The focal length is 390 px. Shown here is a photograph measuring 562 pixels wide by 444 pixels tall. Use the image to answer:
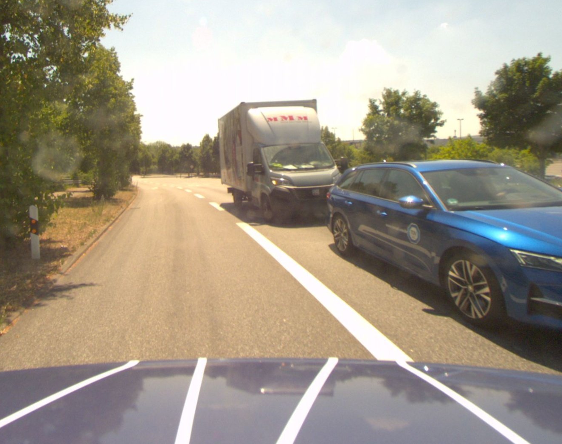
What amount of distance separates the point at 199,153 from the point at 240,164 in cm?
6668

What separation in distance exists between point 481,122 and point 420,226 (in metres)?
31.4

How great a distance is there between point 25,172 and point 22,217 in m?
0.80

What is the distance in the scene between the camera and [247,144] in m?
11.1

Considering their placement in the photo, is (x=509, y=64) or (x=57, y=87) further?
(x=509, y=64)

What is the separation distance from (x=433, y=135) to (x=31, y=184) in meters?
36.1

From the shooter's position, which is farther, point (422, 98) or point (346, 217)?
point (422, 98)

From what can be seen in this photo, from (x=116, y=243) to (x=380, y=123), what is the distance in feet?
111

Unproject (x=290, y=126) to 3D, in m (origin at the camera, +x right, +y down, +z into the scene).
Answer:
(0.18, -2.62, 10.69)

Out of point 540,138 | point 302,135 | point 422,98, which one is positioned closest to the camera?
point 302,135

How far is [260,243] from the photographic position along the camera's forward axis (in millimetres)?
8120

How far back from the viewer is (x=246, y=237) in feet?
29.1

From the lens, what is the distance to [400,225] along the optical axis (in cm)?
481

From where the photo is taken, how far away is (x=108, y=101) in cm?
1540

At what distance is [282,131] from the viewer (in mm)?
10581

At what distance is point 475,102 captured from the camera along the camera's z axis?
30.4 m

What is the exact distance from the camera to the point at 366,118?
39734 millimetres

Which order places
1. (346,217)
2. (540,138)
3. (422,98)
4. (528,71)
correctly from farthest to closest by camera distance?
(422,98), (540,138), (528,71), (346,217)

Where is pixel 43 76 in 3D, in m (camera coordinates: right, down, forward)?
(-5.51, -3.32, 7.74)

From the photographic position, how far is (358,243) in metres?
5.78

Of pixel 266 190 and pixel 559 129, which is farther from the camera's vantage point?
pixel 559 129

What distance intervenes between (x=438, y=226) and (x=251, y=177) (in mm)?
6195

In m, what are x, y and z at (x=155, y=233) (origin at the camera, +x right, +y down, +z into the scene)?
(-3.15, 0.32, 9.27)
